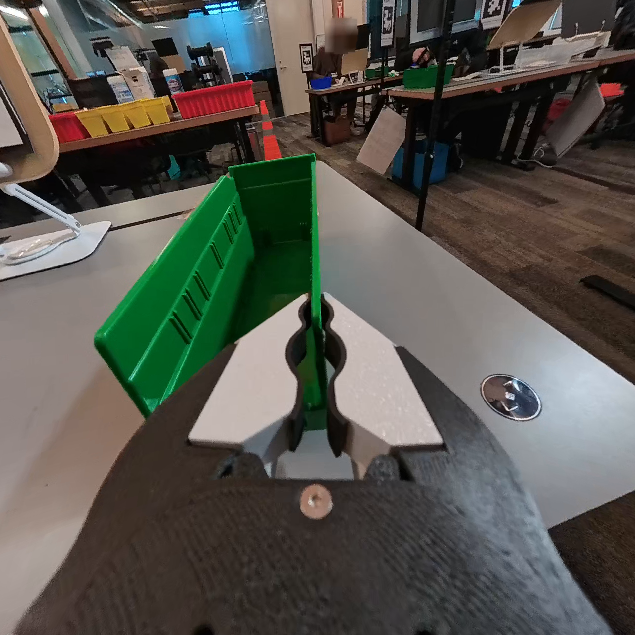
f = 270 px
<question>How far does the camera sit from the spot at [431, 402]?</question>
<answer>2.9 inches</answer>
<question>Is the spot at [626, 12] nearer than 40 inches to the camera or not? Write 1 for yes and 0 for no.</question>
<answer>0</answer>
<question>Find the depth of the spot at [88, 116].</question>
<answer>51.2 inches</answer>
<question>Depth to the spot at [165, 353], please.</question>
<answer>6.2 inches</answer>
